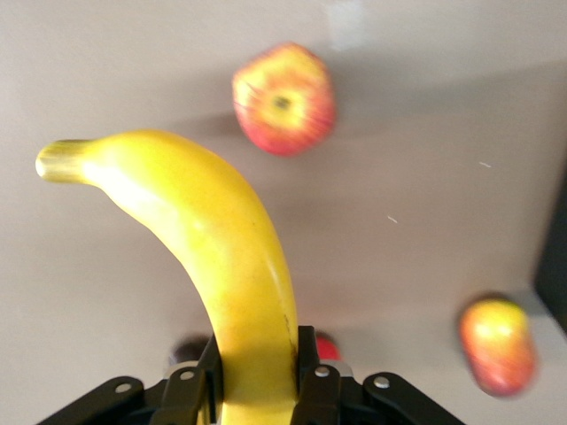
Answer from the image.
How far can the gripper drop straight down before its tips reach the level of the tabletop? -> 168 mm
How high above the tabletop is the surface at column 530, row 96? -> 0 mm
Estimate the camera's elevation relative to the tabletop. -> 282 mm
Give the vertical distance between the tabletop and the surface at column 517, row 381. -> 55 mm
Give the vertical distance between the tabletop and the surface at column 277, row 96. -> 54 mm
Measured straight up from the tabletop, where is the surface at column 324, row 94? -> 51 mm
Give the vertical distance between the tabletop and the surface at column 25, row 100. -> 0 mm
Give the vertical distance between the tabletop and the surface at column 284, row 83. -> 53 mm
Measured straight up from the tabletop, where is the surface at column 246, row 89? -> 54 mm
